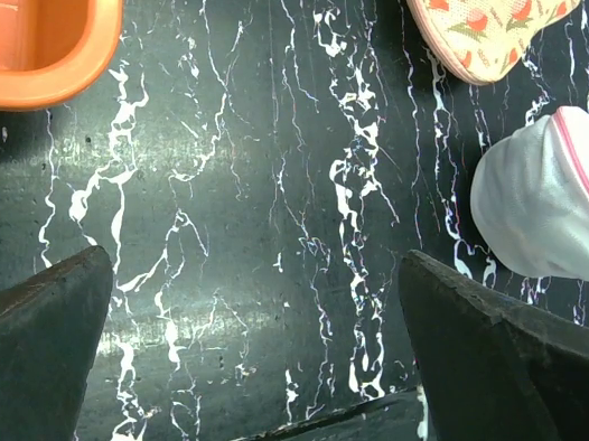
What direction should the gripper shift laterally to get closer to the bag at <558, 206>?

right

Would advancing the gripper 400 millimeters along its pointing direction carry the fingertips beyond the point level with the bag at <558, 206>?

yes

